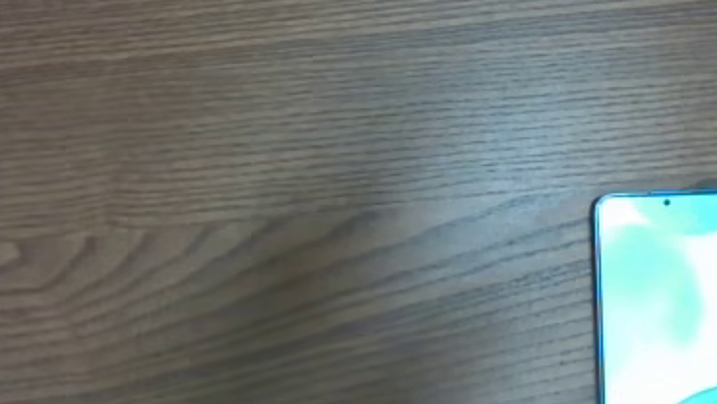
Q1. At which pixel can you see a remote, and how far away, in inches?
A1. I don't see any remote in this image.

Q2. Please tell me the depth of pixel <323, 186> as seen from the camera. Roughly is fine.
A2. 13 inches

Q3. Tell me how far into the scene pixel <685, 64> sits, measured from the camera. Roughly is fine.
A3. 13 inches

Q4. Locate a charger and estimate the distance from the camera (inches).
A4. I don't see a charger.

